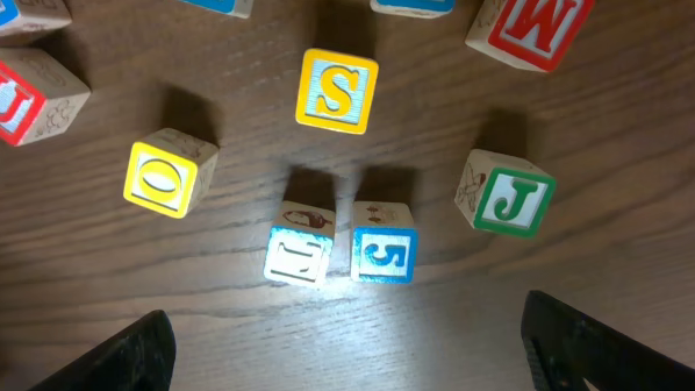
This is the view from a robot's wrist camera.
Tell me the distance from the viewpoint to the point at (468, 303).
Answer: Around 22.6 cm.
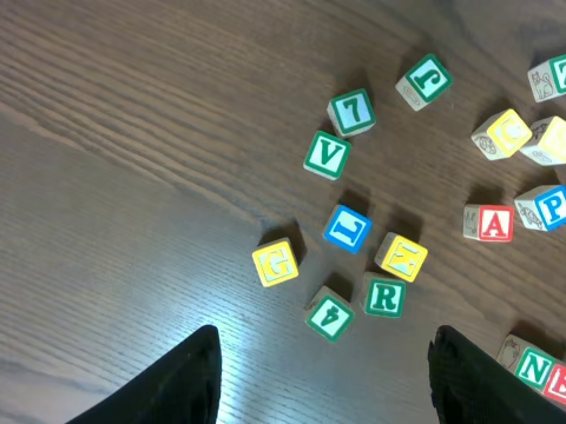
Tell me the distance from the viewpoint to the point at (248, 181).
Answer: Around 33.5 cm.
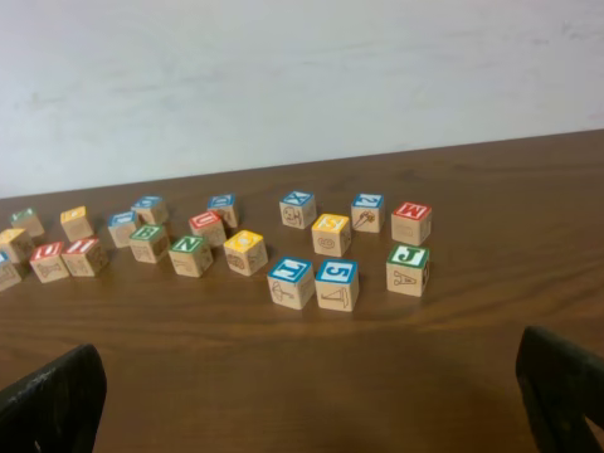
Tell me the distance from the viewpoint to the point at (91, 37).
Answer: Around 53.2 cm.
